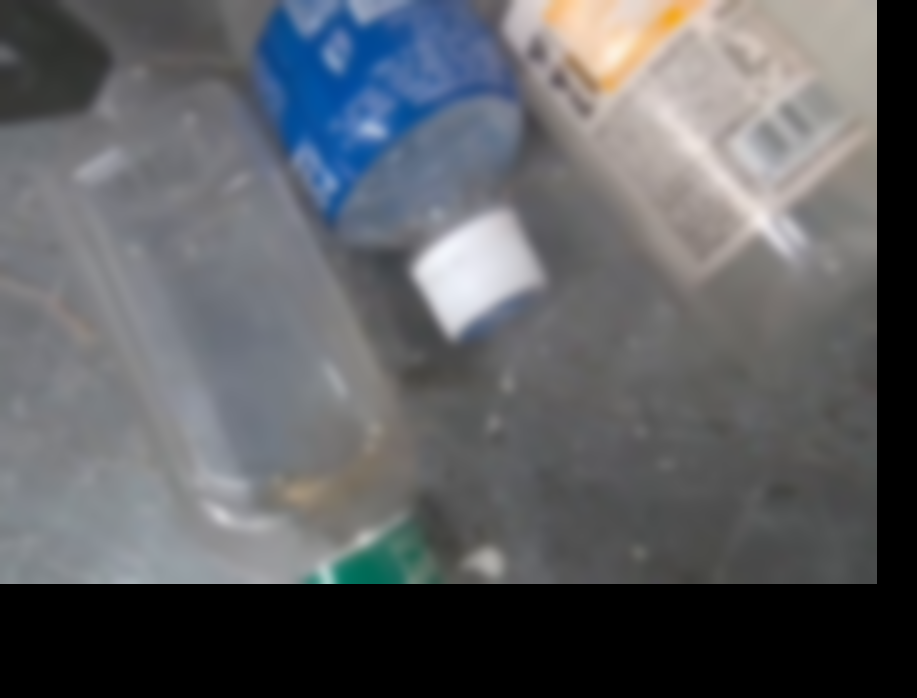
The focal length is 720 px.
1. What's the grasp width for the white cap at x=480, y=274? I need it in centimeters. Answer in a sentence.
It's about 2.9 centimeters across.
